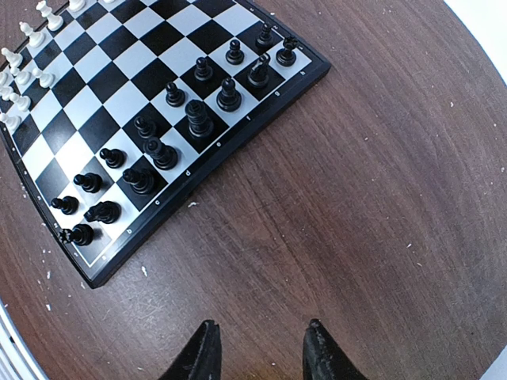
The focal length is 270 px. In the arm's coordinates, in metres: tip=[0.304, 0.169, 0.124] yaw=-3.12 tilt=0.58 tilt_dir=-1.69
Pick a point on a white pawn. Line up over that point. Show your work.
White pawn: pixel (55, 21)
Where the gripper would land: (247, 280)
Error right in the picture ≈ -0.213 m
Error up in the picture ≈ 0.252 m
Picture right, in the arm's axes = (cos(yaw), sin(yaw)) = (cos(-3.12), sin(-3.12)) = (-1.000, -0.022)
Picture up, in the arm's axes = (-sin(yaw), cos(yaw)) = (0.022, -1.000)
Move = error right × picture right + error up × picture up = -0.213 × (-1.000, -0.022) + 0.252 × (0.022, -1.000) = (0.219, -0.247) m
New position = tip + move = (0.304, 0.169) + (0.219, -0.247) = (0.523, -0.078) m
Length of the move = √(0.219² + (-0.247)²) = 0.330 m
Lined up before moving (within 0.02 m)? 0.330 ≥ 0.02, so no
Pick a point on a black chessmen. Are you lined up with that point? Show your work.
Black chessmen: pixel (227, 98)
Where the gripper would land: (247, 280)
Error right in the picture ≈ -0.016 m
Error up in the picture ≈ 0.136 m
Picture right, in the arm's axes = (cos(yaw), sin(yaw)) = (cos(-3.12), sin(-3.12)) = (-1.000, -0.022)
Picture up, in the arm's axes = (-sin(yaw), cos(yaw)) = (0.022, -1.000)
Move = error right × picture right + error up × picture up = -0.016 × (-1.000, -0.022) + 0.136 × (0.022, -1.000) = (0.019, -0.136) m
New position = tip + move = (0.304, 0.169) + (0.019, -0.136) = (0.323, 0.033) m
Length of the move = √(0.019² + (-0.136)²) = 0.137 m
Lined up (within 0.02 m)? 0.137 ≥ 0.02, so no
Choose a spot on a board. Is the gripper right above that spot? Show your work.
Board: pixel (115, 53)
Where the gripper would land: (247, 280)
Error right in the picture ≈ -0.124 m
Error up in the picture ≈ 0.196 m
Picture right, in the arm's axes = (cos(yaw), sin(yaw)) = (cos(-3.12), sin(-3.12)) = (-1.000, -0.022)
Picture up, in the arm's axes = (-sin(yaw), cos(yaw)) = (0.022, -1.000)
Move = error right × picture right + error up × picture up = -0.124 × (-1.000, -0.022) + 0.196 × (0.022, -1.000) = (0.128, -0.193) m
New position = tip + move = (0.304, 0.169) + (0.128, -0.193) = (0.432, -0.024) m
Length of the move = √(0.128² + (-0.193)²) = 0.232 m
Lined up (within 0.02 m)? 0.232 ≥ 0.02, so no
